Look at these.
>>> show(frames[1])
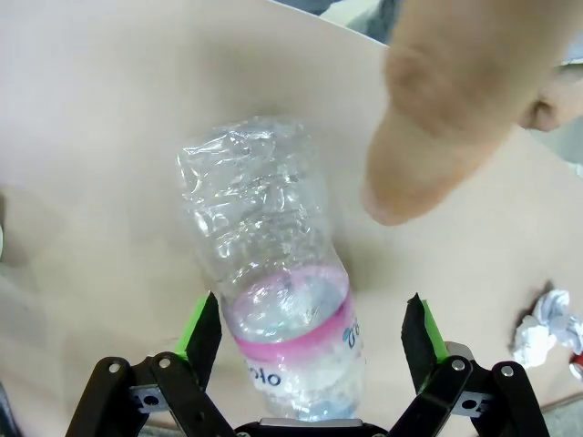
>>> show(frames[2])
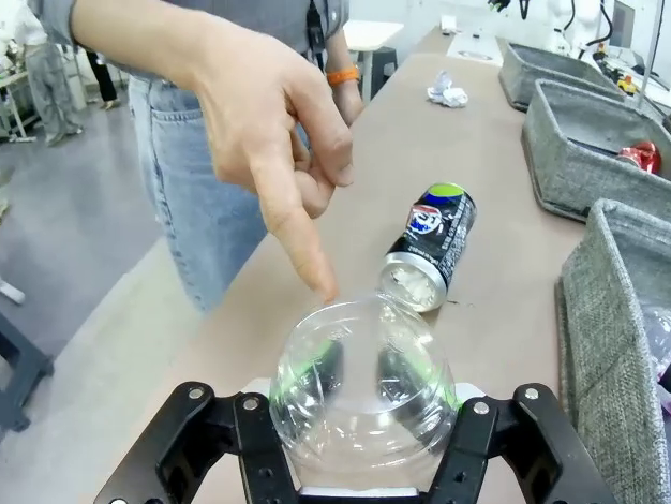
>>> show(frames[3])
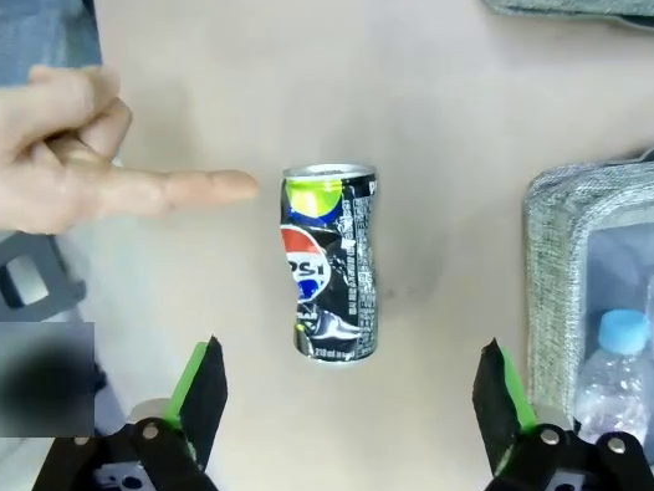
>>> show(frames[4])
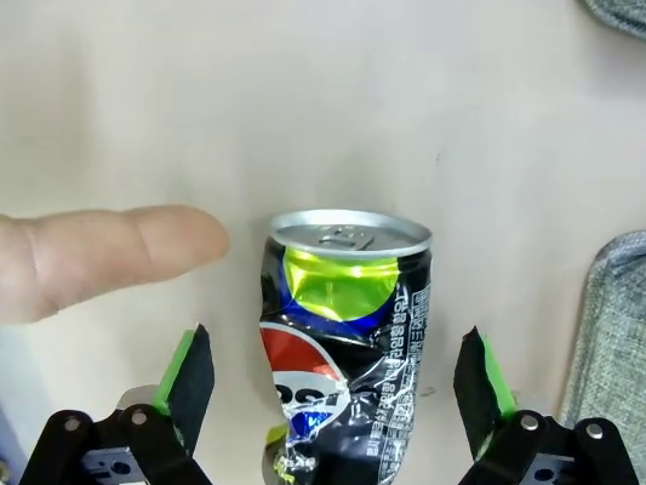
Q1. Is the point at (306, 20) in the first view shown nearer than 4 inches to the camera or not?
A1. No

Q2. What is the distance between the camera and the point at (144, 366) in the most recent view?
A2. Roughly 7.3 inches

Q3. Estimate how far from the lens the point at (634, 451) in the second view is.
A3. Roughly 4.8 inches

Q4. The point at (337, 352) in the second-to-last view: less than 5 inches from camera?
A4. No

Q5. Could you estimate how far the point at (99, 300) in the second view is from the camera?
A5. Roughly 57.4 inches

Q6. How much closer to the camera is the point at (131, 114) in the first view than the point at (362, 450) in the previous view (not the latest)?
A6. 7.9 inches

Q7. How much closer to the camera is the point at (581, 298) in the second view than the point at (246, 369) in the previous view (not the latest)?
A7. 3.1 inches

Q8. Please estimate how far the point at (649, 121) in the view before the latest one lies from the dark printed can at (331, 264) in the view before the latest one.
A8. Roughly 9.5 inches

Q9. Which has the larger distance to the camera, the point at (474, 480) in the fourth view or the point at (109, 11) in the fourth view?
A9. The point at (109, 11) in the fourth view

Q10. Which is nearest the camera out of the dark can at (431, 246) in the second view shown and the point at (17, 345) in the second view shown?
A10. The dark can at (431, 246) in the second view shown

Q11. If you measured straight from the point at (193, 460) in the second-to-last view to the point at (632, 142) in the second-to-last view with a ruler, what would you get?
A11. Roughly 12.2 inches

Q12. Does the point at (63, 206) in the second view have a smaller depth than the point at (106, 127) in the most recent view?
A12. No

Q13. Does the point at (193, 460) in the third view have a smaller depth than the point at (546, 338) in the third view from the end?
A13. Yes

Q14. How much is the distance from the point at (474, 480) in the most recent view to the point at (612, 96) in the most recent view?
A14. Roughly 8.0 inches

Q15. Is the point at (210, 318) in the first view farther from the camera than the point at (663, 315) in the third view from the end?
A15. No

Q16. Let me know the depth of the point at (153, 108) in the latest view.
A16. Roughly 6.1 inches

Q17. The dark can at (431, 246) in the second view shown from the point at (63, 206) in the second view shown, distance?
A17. Roughly 98.9 inches

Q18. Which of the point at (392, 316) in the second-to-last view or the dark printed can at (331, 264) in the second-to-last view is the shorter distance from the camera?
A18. The dark printed can at (331, 264) in the second-to-last view

